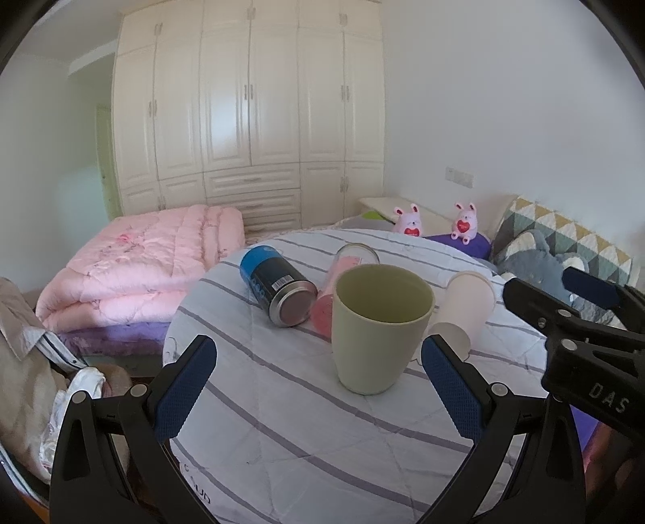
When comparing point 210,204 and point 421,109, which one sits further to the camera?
point 210,204

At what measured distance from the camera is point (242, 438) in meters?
0.159

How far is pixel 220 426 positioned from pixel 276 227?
200.5 cm

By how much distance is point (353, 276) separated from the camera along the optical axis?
0.202 m

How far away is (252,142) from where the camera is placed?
174.5 centimetres

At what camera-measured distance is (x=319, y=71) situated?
1.595 meters

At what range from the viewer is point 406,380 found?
21.3 centimetres

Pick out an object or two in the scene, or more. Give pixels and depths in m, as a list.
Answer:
- pink tumbler [324,314]: 0.247 m
- blue can [276,292]: 0.264 m
- green cup [379,327]: 0.149 m

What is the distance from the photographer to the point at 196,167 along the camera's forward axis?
5.560 ft

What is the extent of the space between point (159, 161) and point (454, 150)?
2.152 meters

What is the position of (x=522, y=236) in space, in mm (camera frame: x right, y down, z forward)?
(780, -114, 703)

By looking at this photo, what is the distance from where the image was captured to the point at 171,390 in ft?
0.211

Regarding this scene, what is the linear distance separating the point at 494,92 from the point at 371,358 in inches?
59.63

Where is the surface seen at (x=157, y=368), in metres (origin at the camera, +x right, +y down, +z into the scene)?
(-0.711, 0.457, 0.870)

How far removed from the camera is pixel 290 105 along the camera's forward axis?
168.9 centimetres

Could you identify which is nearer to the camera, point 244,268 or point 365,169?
point 244,268

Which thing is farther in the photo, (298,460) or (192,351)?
(298,460)

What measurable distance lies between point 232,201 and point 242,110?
76.0 cm
